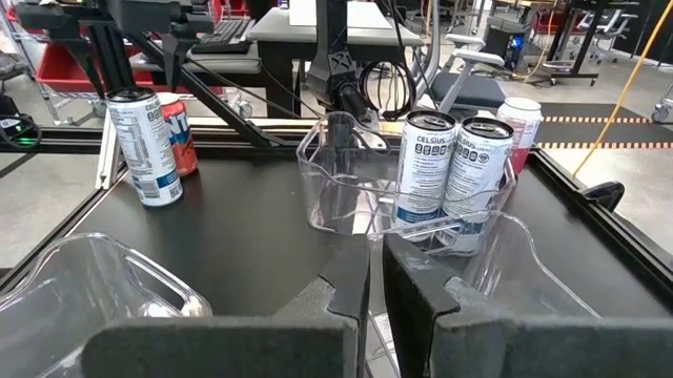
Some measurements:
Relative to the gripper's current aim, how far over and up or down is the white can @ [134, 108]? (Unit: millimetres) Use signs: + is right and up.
(-263, 5)
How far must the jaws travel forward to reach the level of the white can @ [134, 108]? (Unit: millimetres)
323
